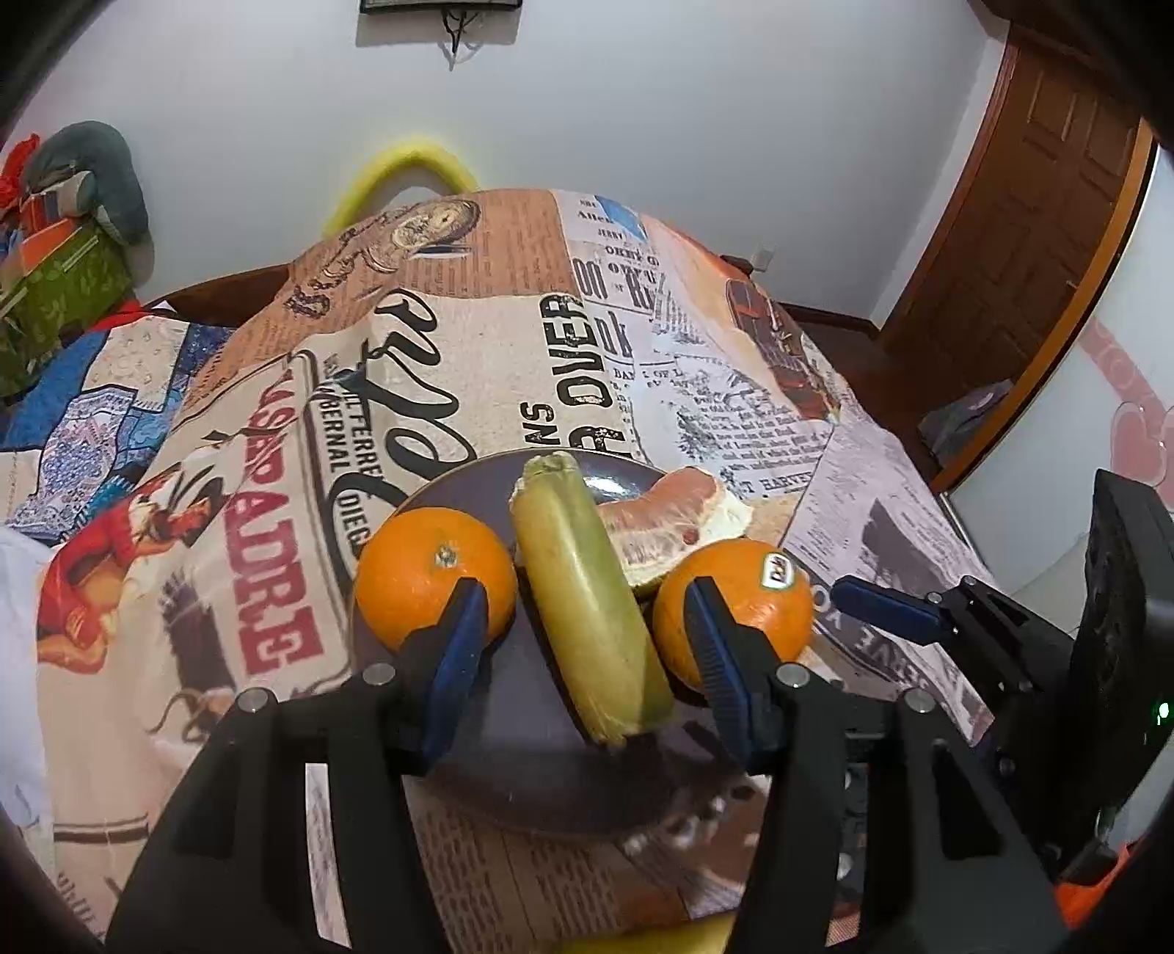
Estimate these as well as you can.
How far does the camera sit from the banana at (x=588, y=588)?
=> Roughly 0.154m
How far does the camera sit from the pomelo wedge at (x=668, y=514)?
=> Roughly 0.215m
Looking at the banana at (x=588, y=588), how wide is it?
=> Roughly 0.034m
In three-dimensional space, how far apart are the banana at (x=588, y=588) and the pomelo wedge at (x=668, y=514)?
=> Roughly 0.075m
